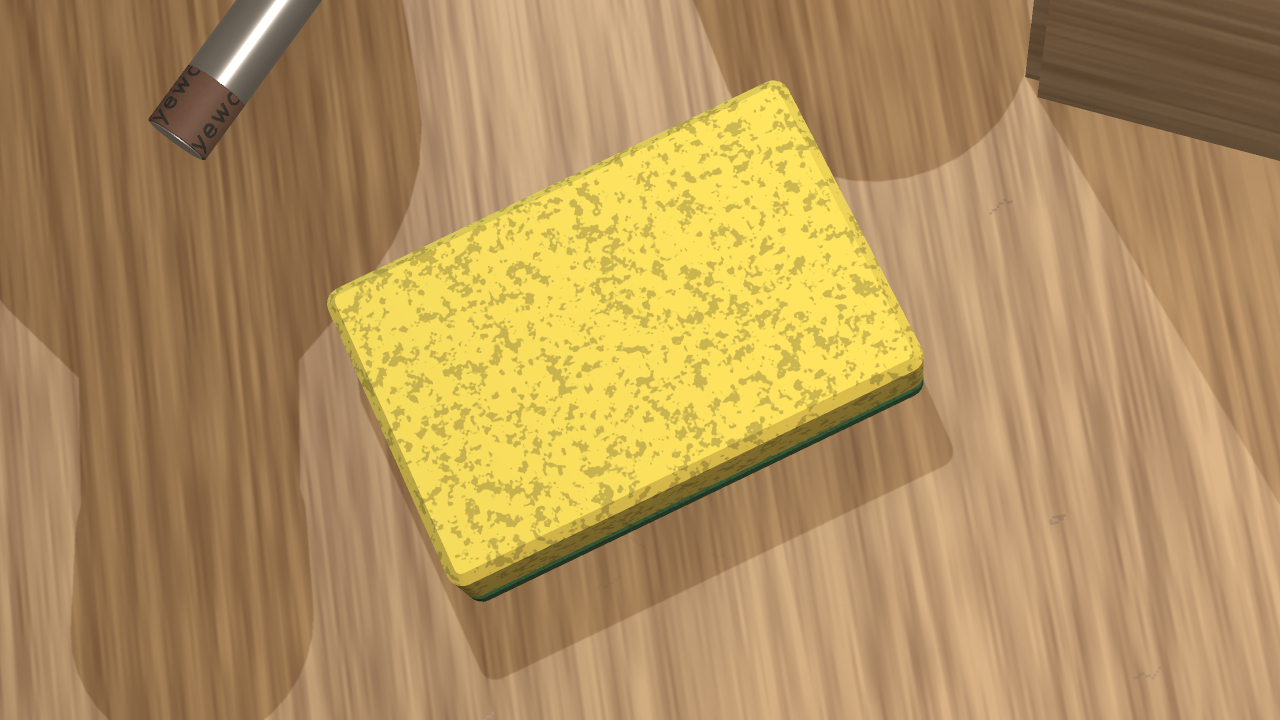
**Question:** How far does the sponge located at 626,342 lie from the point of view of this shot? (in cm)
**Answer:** about 47.0 cm

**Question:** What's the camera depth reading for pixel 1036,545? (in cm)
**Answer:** about 47.6 cm

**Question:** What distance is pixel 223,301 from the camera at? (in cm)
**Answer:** about 50.7 cm

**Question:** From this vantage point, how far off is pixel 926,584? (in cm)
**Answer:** about 47.7 cm

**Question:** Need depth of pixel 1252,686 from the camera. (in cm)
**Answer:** about 46.6 cm

